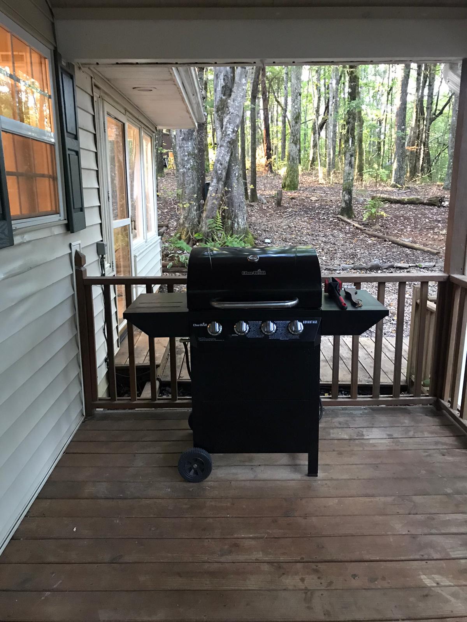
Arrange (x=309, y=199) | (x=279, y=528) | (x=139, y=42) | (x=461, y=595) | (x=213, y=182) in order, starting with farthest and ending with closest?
1. (x=309, y=199)
2. (x=213, y=182)
3. (x=139, y=42)
4. (x=279, y=528)
5. (x=461, y=595)

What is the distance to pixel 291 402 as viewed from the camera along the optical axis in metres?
2.40

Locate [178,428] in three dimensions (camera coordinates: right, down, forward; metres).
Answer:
(-0.36, 0.78, 3.04)

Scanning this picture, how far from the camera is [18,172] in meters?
2.25

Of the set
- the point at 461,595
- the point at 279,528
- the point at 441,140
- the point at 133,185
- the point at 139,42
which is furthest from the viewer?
the point at 441,140

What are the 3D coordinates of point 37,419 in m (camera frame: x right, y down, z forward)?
(-1.02, 0.56, 2.39)

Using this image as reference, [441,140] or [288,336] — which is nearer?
[288,336]

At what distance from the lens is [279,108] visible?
98.8 ft

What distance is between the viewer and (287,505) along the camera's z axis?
2.28 metres

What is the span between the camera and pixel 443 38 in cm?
278

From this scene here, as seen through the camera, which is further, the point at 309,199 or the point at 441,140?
the point at 441,140

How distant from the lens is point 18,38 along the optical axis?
224 cm

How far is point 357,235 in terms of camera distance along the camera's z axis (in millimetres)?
11578

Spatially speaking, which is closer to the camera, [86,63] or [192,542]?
[192,542]

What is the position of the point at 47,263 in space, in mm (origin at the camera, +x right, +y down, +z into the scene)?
(-1022, -260, 2535)

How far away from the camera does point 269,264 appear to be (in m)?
2.21

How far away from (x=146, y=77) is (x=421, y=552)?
384 centimetres

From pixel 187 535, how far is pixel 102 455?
0.88 m

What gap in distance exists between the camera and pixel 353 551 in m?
1.99

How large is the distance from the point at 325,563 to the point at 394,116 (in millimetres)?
28568

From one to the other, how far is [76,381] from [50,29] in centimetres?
212

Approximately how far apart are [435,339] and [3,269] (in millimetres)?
2704

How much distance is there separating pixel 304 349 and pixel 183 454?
0.85 m
